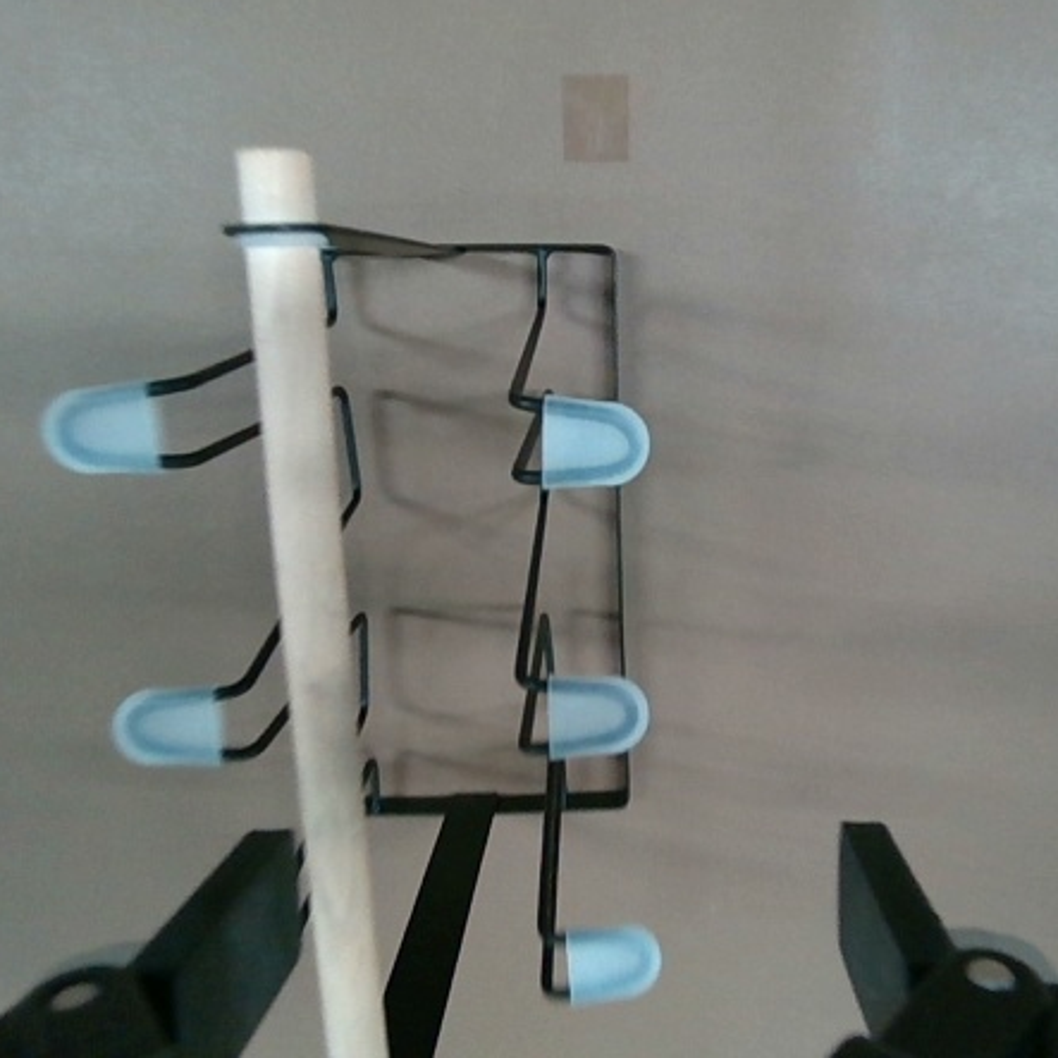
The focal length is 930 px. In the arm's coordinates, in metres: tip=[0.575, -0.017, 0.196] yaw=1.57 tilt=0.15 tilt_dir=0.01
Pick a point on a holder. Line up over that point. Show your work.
Holder: at (593, 445)
Spot straight below the gripper: (587, 691)
Error right in the image: about 0.003 m
Error up in the image: about 0.060 m
Image right, in the arm's axes = (cos(yaw), sin(yaw)) = (cos(1.57), sin(1.57)) = (0.001, 1.000)
Image up, in the arm's axes = (-sin(yaw), cos(yaw)) = (-1.000, 0.001)
Move = error right * image right + error up * image up = 0.003 * (0.001, 1.000) + 0.060 * (-1.000, 0.001) = (-0.060, 0.003) m
Goal = tip + move = (0.575, -0.017) + (-0.060, 0.003) = (0.515, -0.014) m
Distance to move = sqrt((-0.060)^2 + 0.003^2) = 0.060 m
Lined up before the move (within 0.02 m)? 0.060 >= 0.02, so no
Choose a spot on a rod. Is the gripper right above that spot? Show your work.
Rod: at (314, 605)
Spot straight below the gripper: (587, 691)
Error right in the image: about -0.052 m
Error up in the image: about 0.036 m
Image right, in the arm's axes = (cos(yaw), sin(yaw)) = (cos(1.57), sin(1.57)) = (0.001, 1.000)
Image up, in the arm's axes = (-sin(yaw), cos(yaw)) = (-1.000, 0.001)
Move = error right * image right + error up * image up = -0.052 * (0.001, 1.000) + 0.036 * (-1.000, 0.001) = (-0.036, -0.052) m
Goal = tip + move = (0.575, -0.017) + (-0.036, -0.052) = (0.539, -0.069) m
Distance to move = sqrt((-0.036)^2 + (-0.052)^2) = 0.063 m
Lined up (within 0.02 m)? 0.063 >= 0.02, so no
